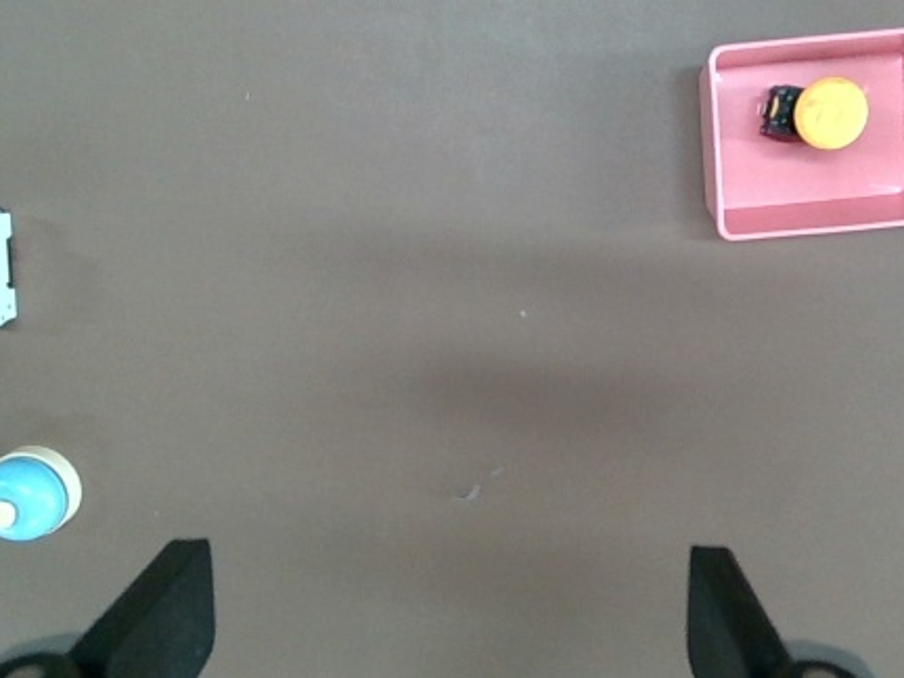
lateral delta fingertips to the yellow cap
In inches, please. 7.3 right
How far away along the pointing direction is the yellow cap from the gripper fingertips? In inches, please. 11.3
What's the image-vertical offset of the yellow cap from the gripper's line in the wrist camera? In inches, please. 4.5 up
